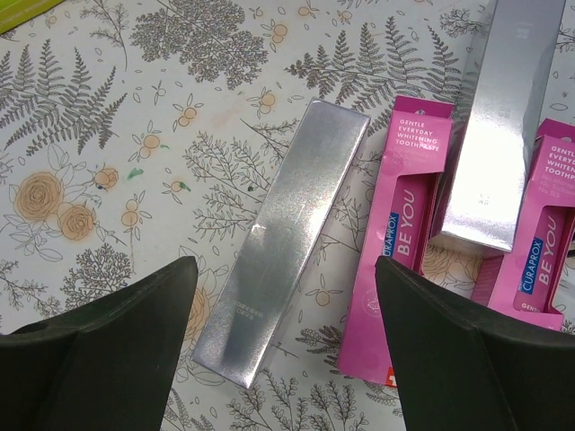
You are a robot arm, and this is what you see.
Were the pink box seen at <420, 125> exchanged with an item placed at the very middle of the picture, in which direction, left or right, would the item be carried? Format: JSON
Answer: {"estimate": "right"}
If this photo were rotated 180 degrees, would the silver toothpaste box seen at <499, 103> end up right of centre? Format: JSON
Answer: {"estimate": "no"}
